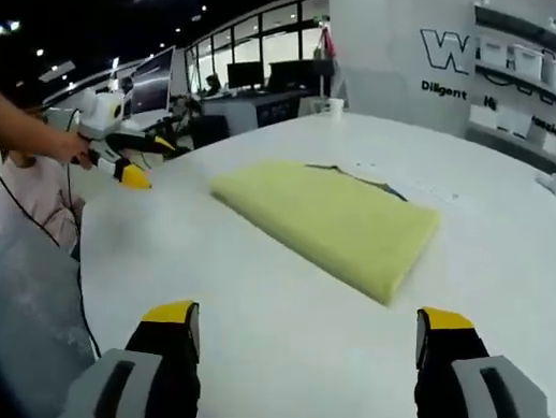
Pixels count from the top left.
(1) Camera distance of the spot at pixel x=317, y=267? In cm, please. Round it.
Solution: 26 cm
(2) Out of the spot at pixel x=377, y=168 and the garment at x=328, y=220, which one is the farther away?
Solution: the spot at pixel x=377, y=168
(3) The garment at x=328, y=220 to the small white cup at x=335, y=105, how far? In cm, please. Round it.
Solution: 78 cm
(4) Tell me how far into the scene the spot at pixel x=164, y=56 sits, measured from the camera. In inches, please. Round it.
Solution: 23 in
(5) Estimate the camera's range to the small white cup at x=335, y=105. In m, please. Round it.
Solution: 0.91 m
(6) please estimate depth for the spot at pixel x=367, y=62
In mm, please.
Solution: 2018 mm
